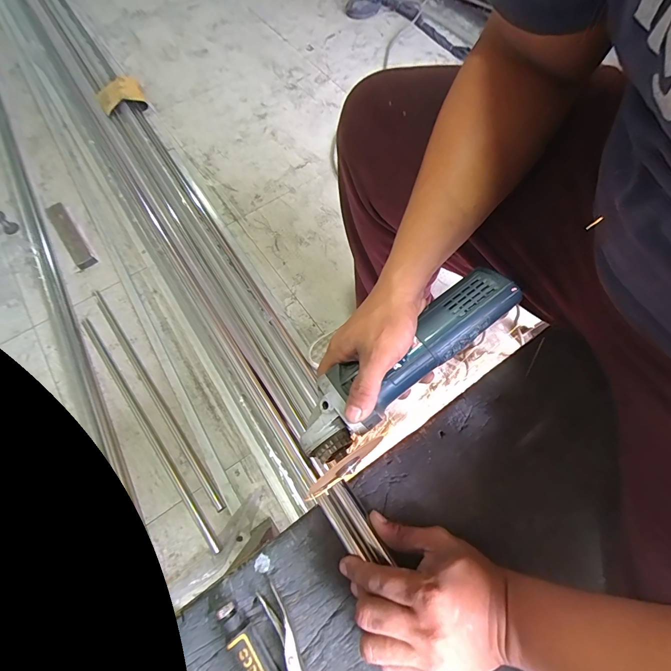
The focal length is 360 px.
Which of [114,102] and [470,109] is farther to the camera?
[114,102]

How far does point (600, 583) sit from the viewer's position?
13.88 inches

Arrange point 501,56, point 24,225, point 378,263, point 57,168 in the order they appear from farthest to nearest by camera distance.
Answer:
point 57,168 → point 24,225 → point 378,263 → point 501,56

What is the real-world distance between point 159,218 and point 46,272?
32.4 cm

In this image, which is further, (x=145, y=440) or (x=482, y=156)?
(x=145, y=440)

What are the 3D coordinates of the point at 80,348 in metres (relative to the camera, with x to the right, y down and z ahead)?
(-0.627, 0.031, 0.896)

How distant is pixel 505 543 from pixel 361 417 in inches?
7.85

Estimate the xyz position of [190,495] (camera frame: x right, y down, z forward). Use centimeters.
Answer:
(-30.1, 33.1, 75.5)

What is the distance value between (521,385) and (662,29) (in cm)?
33.4

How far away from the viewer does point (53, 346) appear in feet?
2.95

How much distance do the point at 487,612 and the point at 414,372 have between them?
0.687 feet

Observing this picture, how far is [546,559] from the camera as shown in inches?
14.19

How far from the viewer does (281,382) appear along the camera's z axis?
81.1 cm

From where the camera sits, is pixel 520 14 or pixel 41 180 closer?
pixel 520 14

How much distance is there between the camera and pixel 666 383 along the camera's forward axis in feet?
1.02

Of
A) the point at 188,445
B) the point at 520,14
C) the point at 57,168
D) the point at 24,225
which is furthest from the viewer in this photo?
the point at 57,168

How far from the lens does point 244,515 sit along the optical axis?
28.94 inches

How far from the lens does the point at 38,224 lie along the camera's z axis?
1039 mm

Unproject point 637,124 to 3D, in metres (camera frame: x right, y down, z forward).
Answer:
(0.200, -0.140, 0.241)

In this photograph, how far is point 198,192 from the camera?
3.630 feet

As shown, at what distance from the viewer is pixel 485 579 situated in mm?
311

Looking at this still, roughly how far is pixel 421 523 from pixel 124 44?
6.372 ft

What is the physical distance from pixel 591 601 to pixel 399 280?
28.9cm
